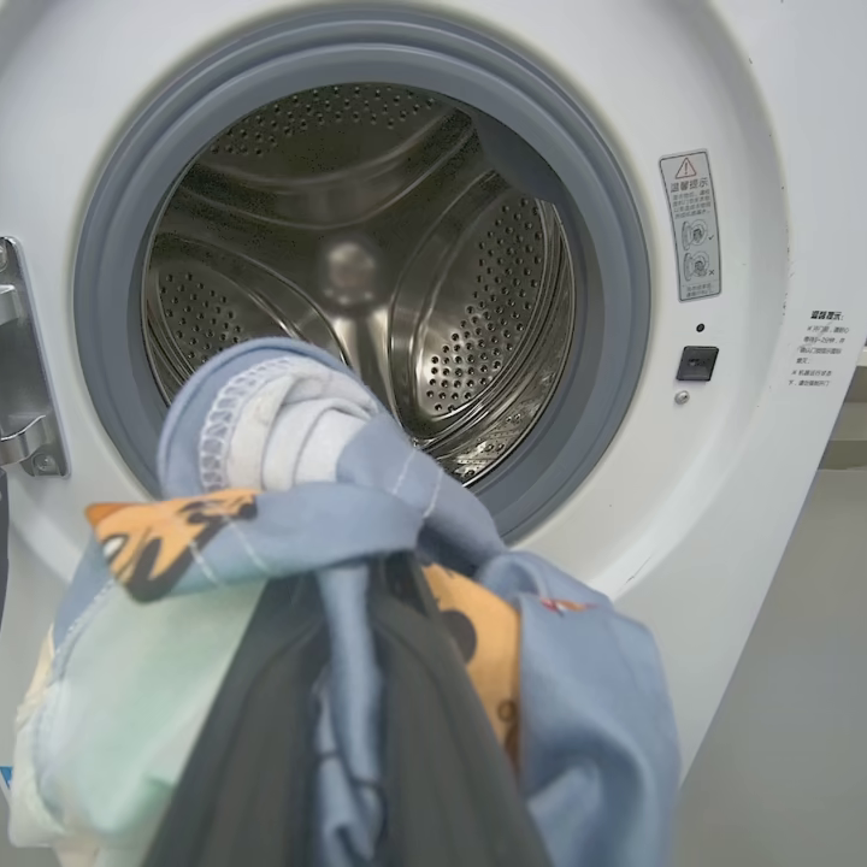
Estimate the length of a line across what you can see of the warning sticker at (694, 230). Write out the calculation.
True size: about 8.1 cm
Edge pixels: (683, 154), (704, 296)
Size in the image = sqrt((704 - 683)^2 + (296 - 154)^2) = 144 px
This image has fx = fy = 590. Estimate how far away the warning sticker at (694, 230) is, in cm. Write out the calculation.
Distance = focal length * true size / size in the image = 590 * 8.1 / 144 = 33.2 cm
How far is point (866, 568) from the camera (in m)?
0.900
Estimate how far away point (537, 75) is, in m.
0.291
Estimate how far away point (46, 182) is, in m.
0.294
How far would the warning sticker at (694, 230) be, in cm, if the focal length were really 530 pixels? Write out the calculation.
Distance = focal length * true size / size in the image = 530 * 8.1 / 144 = 29.8 cm
